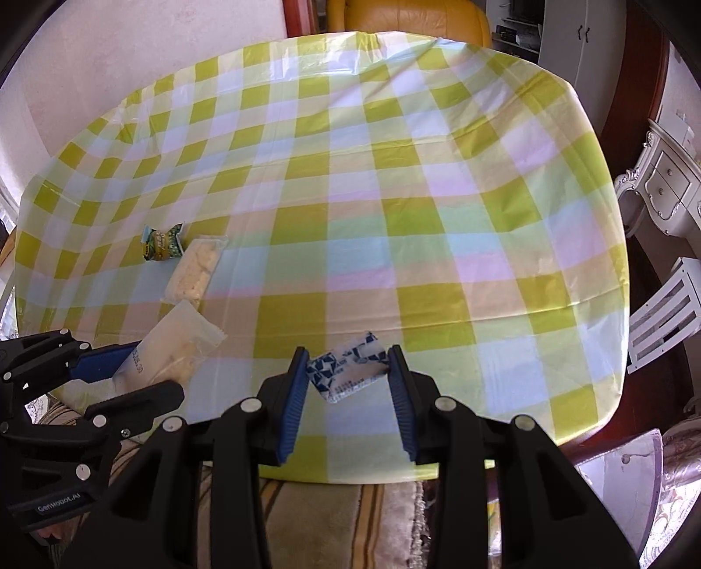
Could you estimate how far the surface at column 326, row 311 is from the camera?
It's 20.9cm away.
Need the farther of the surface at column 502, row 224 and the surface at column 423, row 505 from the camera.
The surface at column 502, row 224 is further away.
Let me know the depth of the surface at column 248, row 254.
The camera is 24.6cm from the surface at column 248, row 254.
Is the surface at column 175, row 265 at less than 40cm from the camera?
yes
